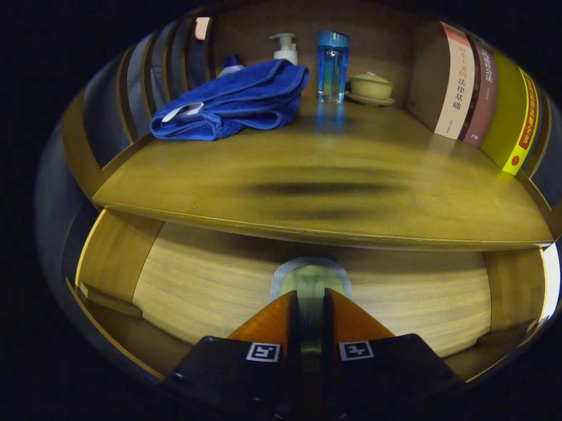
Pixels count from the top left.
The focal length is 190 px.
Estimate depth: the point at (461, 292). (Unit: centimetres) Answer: 12.9
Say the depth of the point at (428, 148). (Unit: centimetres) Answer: 14.2
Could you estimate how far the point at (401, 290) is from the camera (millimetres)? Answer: 154
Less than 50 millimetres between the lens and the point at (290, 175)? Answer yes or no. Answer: no
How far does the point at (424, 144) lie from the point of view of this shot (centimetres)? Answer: 14.9
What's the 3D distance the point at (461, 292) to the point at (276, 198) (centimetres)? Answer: 24.4
